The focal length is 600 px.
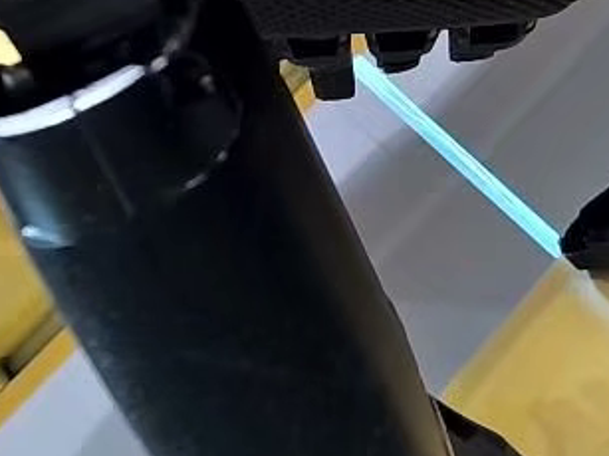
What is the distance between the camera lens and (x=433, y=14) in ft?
0.23

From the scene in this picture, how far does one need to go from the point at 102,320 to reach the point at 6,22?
28 mm

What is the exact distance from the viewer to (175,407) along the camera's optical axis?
0.202 ft

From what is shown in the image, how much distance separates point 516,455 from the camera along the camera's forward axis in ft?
1.20

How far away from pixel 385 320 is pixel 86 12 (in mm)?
44

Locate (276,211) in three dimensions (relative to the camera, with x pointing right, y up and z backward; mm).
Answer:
(-3, 2, -57)

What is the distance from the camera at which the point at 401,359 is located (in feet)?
0.23

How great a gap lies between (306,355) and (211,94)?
1.08 inches

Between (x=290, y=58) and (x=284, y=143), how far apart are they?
62 millimetres

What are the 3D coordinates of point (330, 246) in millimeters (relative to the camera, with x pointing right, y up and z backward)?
(3, -2, -61)

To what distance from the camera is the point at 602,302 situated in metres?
0.49

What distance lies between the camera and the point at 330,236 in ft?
0.20

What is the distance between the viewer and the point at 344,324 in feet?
0.20

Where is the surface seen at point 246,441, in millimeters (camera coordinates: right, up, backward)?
(-6, -22, -64)

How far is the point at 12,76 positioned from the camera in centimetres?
5.5

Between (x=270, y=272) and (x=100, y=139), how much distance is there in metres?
0.02

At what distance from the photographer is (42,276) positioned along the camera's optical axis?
0.198 feet
